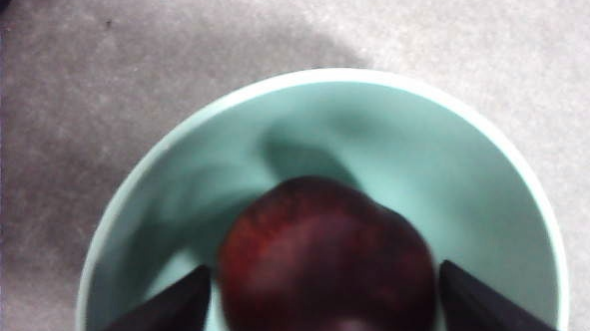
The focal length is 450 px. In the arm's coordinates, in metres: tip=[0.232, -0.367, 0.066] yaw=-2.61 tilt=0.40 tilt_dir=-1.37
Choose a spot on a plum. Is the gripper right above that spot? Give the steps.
Plum: pixel (328, 302)
Spot straight below the gripper: (330, 275)
Error right in the image ≈ -0.004 m
Error up in the image ≈ 0.001 m
Image right, in the arm's axes = (cos(yaw), sin(yaw)) = (cos(-2.61), sin(-2.61)) = (-0.862, -0.507)
Image up, in the arm's axes = (-sin(yaw), cos(yaw)) = (0.507, -0.862)
Move = error right × image right + error up × image up = -0.004 × (-0.862, -0.507) + 0.001 × (0.507, -0.862) = (0.004, 0.001) m
New position = tip + move = (0.232, -0.367) + (0.004, 0.001) = (0.236, -0.366) m
Distance to move = √(0.004² + 0.001²) = 0.004 m
Lined up (within 0.02 m)? 0.004 < 0.02, so yes
